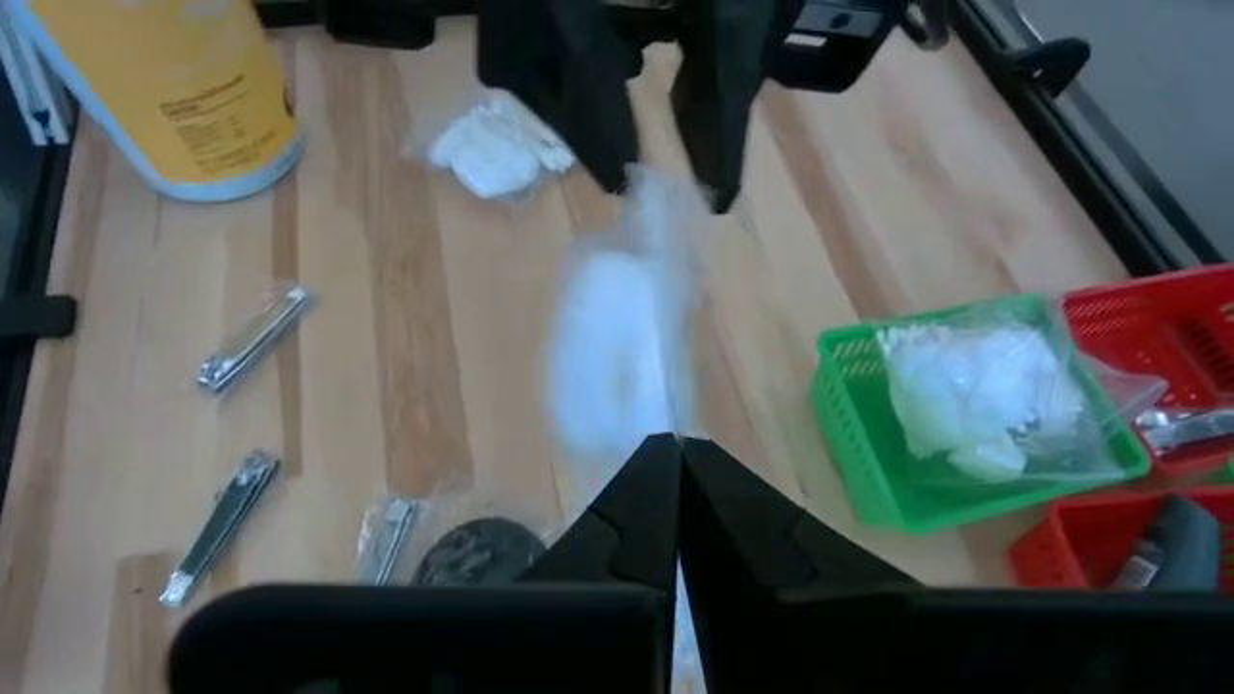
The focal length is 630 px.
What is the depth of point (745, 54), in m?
0.167
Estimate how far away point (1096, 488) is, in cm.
33.6
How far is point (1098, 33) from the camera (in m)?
2.179
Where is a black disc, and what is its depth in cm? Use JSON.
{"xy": [490, 548], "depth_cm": 32.0}
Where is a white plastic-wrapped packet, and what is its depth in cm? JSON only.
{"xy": [494, 145], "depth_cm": 44.2}
